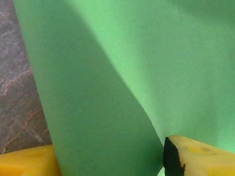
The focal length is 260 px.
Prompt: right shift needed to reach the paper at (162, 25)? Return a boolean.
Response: true

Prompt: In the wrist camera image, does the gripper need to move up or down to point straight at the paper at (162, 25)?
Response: Move up in the image.

